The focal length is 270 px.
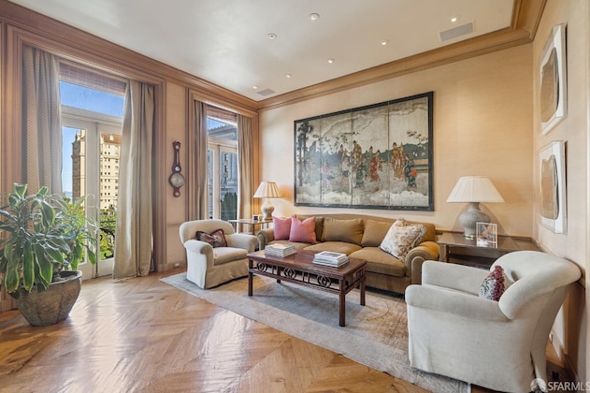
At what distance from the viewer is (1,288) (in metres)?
2.68

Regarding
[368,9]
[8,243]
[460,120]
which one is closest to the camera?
[8,243]

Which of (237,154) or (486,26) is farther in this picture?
(237,154)

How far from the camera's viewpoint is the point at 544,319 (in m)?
1.62

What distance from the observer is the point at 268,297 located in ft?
10.6

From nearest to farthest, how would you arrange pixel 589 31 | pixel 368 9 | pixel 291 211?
pixel 589 31, pixel 368 9, pixel 291 211

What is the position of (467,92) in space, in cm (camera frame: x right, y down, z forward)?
(226, -137, 352)

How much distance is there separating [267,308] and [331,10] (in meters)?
3.23

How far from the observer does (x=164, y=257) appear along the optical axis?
4.24m

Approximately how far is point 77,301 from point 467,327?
3.87 metres

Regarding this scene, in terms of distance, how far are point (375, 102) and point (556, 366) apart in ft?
11.9

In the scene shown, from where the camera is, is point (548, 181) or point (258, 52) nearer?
point (548, 181)

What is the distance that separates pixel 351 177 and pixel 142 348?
3.53 metres

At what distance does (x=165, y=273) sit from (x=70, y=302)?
1507mm

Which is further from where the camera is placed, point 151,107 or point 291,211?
point 291,211

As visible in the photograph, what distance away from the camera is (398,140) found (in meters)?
4.01

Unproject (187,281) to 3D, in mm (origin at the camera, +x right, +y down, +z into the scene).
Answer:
(-1505, 1183, 3754)

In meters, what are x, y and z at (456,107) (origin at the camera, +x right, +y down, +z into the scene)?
(2.17, -1.20, 3.60)

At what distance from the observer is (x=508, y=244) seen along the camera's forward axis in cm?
289

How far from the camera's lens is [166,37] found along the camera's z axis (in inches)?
130

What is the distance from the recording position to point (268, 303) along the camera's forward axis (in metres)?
3.04

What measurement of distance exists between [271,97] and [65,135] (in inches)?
133

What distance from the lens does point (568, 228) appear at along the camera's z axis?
1.88 meters
